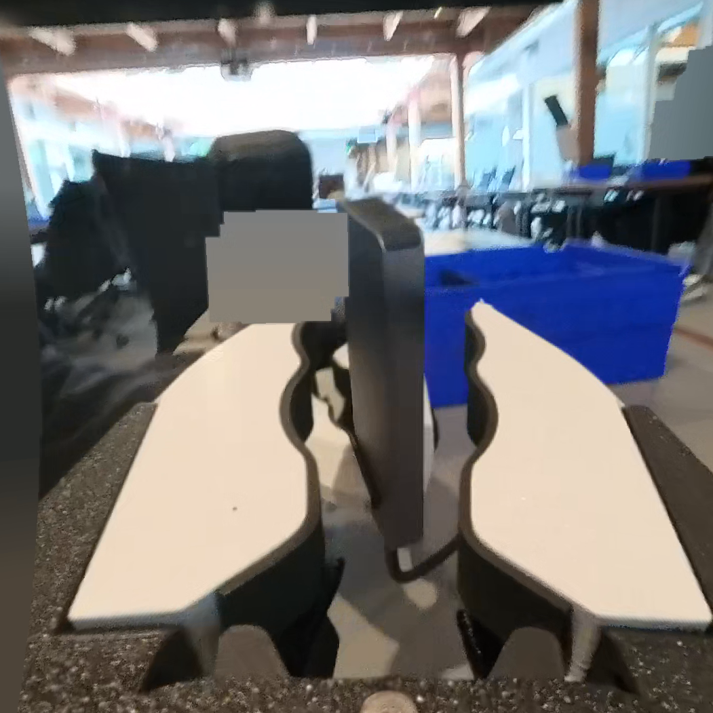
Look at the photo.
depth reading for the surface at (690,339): 22.1 inches
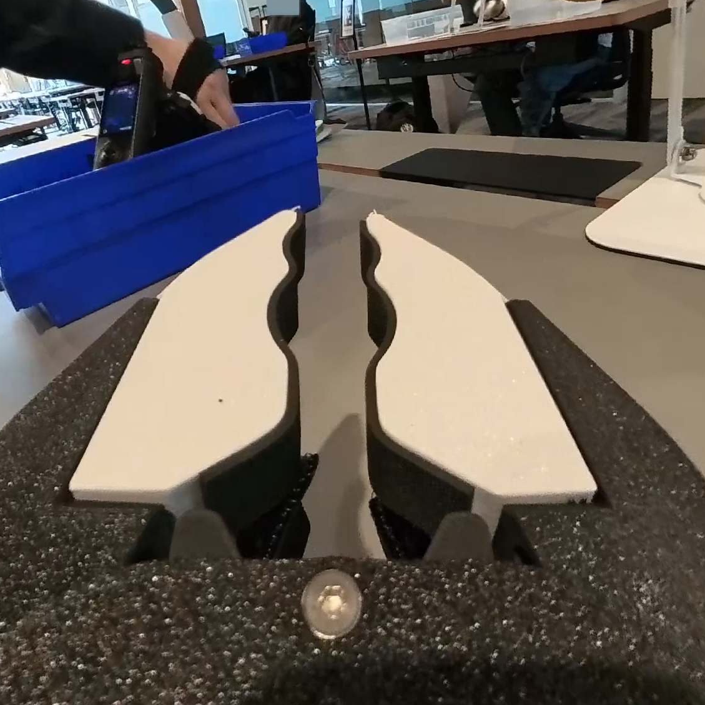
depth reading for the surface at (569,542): 2.5 inches
